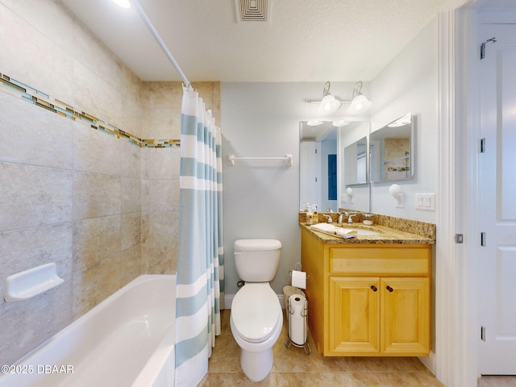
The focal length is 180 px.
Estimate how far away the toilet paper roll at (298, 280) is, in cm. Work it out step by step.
Edge pixels: (298, 270), (298, 288)
True span ≈ 13.6 cm
Span in pixels = 288 - 270 = 18 px
Depth = focal length · true span / span in pixels = 180 · 13.6 / 18 = 136.0 cm
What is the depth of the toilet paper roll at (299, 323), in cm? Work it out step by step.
Edge pixels: (298, 294), (297, 346)
True span ≈ 38.8 cm
Span in pixels = √((298 - 297)² + (346 - 294)²) = 52 px
Depth = focal length · true span / span in pixels = 180 · 38.8 / 52 = 134.3 cm
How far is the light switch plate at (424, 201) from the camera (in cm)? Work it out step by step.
Edge pixels: (415, 202), (435, 202)
True span ≈ 13.7 cm
Span in pixels = 435 - 415 = 20 px
Depth = focal length · true span / span in pixels = 180 · 13.7 / 20 = 123.3 cm
